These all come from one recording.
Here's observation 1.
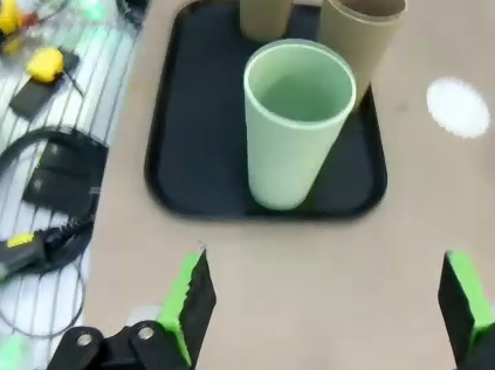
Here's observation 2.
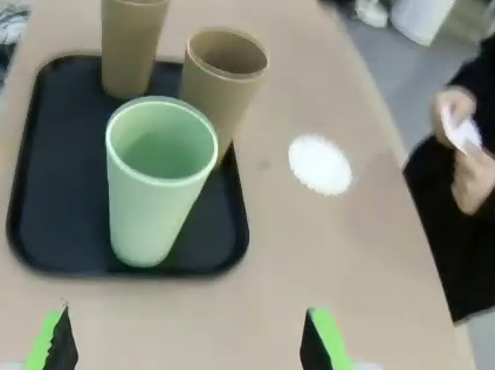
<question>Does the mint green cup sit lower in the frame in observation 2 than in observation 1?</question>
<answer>Yes</answer>
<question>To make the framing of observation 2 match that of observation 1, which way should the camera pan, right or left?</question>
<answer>Left</answer>
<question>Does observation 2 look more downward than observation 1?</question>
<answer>No</answer>
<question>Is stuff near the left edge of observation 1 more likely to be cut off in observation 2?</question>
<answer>Yes</answer>
